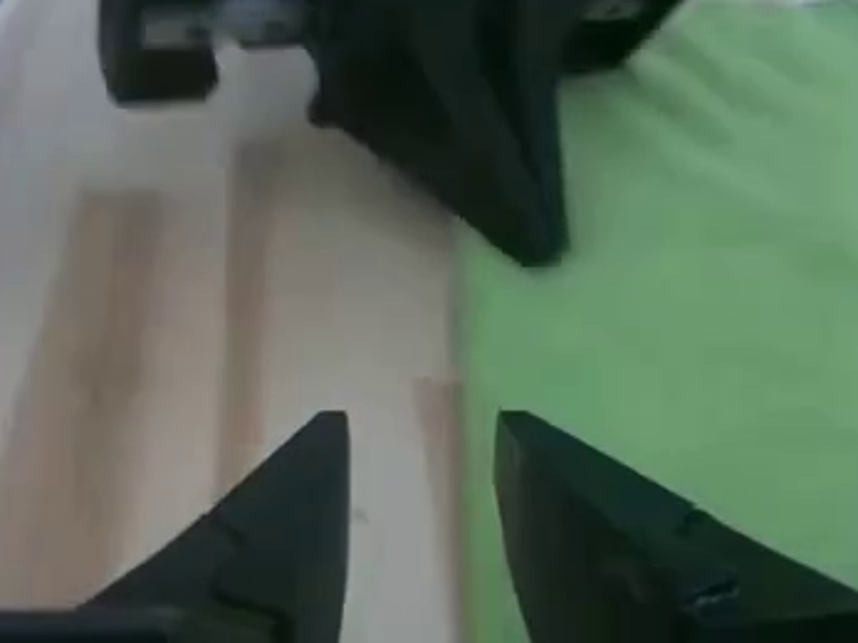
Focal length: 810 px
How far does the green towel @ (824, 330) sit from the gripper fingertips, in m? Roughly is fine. about 0.14 m
